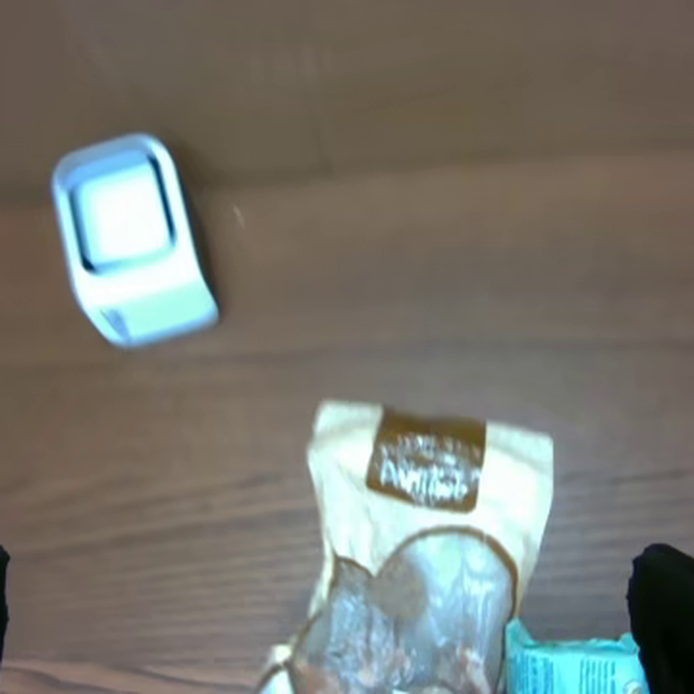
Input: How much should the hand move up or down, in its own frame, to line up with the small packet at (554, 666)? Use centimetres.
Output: Down: 21.7 centimetres.
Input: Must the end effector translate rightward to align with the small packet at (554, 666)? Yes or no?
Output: Yes.
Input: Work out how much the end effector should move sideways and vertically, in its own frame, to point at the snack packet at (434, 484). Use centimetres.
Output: Right: 6.2 centimetres, then down: 17.1 centimetres.
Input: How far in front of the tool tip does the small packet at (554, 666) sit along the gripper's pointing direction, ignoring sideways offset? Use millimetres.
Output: 155 millimetres.
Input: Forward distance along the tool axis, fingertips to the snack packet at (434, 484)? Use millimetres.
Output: 248 millimetres.
